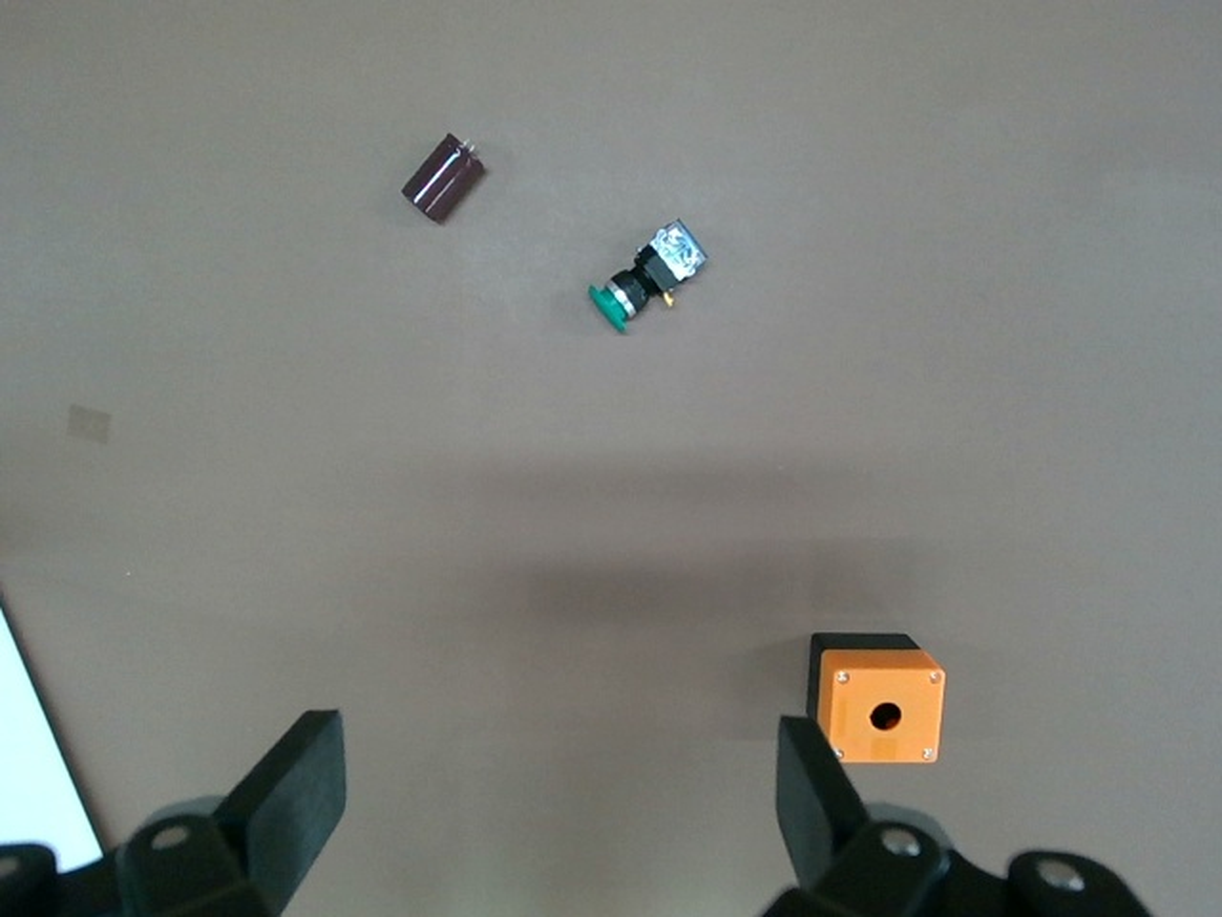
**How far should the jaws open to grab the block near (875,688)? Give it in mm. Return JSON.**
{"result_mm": 92}

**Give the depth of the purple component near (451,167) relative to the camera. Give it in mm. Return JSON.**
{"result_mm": 485}

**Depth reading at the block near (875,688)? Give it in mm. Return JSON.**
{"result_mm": 511}

